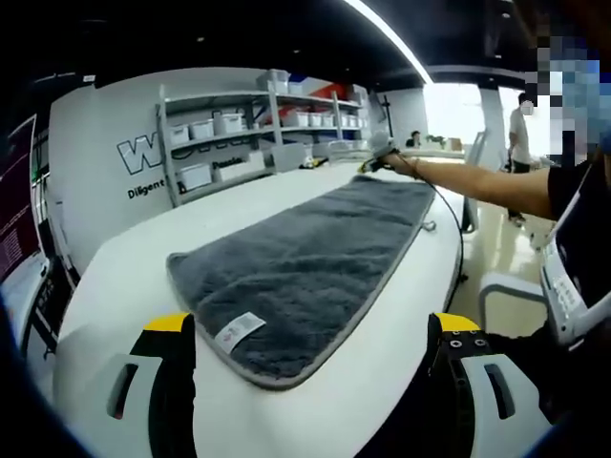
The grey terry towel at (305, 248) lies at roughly 32.7 cm from the camera.
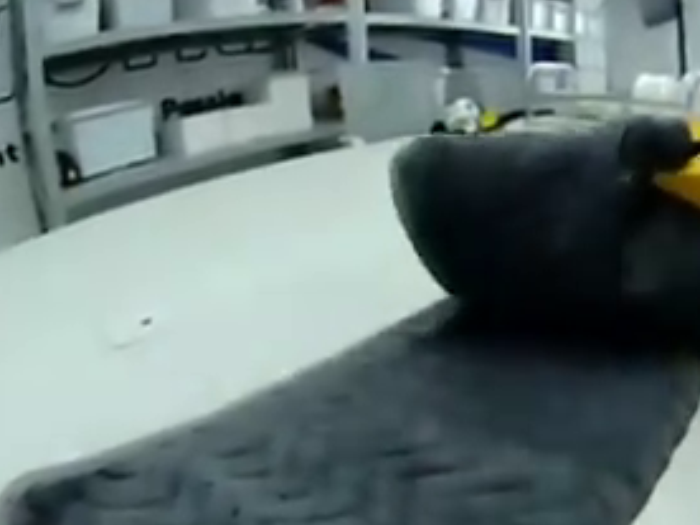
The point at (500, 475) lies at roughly 18.3 cm from the camera.
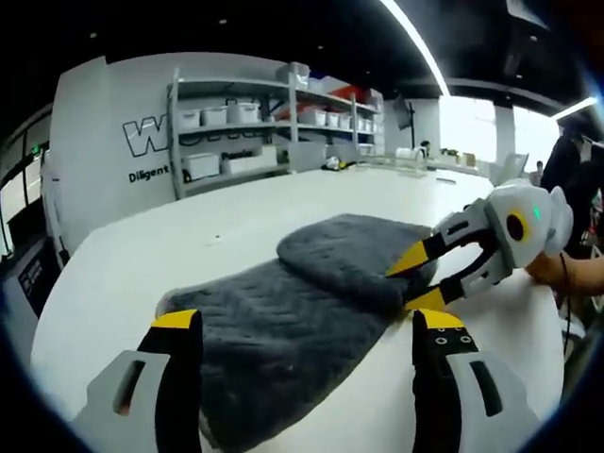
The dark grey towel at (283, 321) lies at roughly 17.0 cm from the camera.
